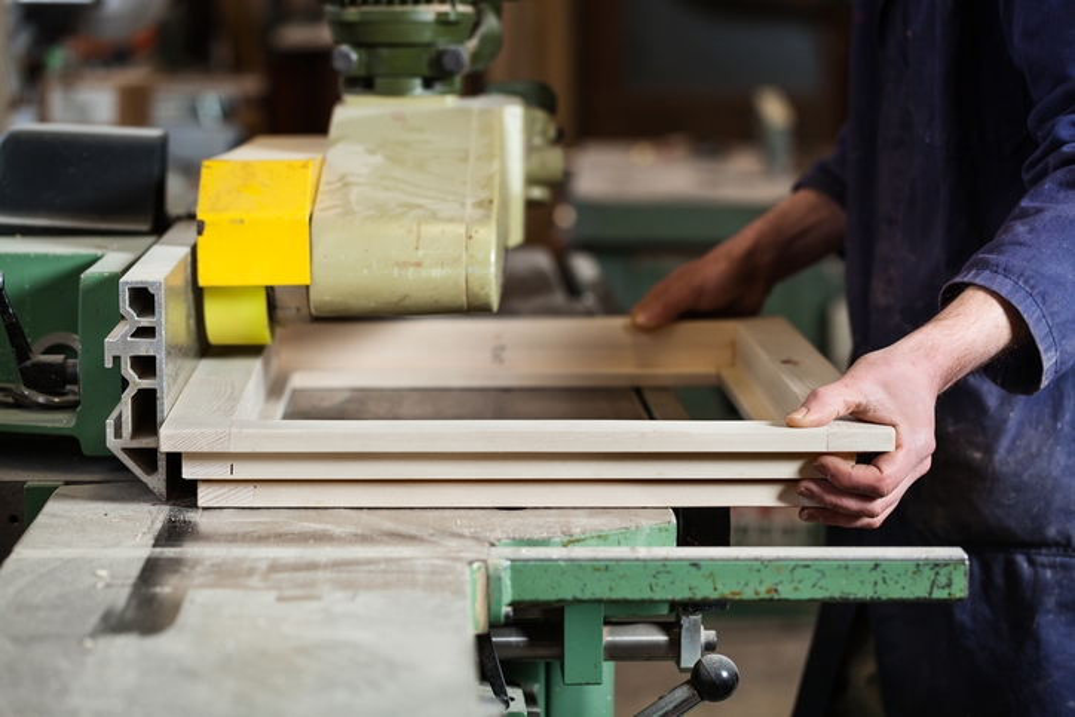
What distance separates the cream colored machine housing at <419, 205> from the camera? Roughly is fine.
The camera is 146 centimeters from the cream colored machine housing at <419, 205>.
Between the wooden beam at <492, 495> and the metal pipe at <615, 640>, what's the distance? Roughly is fine.
Straight line: 14 centimeters.
What depth would a depth sensor at the camera report for the stacked wood boards at <505, 453>? Roughly is fine.
Estimated at 136 centimeters.
Are the camera and the metal pipe at <615, 640> separated by more than 200 centimeters? Write 1 for yes and 0 for no.
0
Give me the depth of the wooden beam at <492, 495>. Roughly is fine.
Its depth is about 137 centimeters.
Along the viewing direction, how far away is the green metal frame at <723, 575>? Roughly is fine.
Roughly 127 centimeters.
For this image, determine the depth of point <487, 198>. Roughly is fine.
Roughly 147 centimeters.
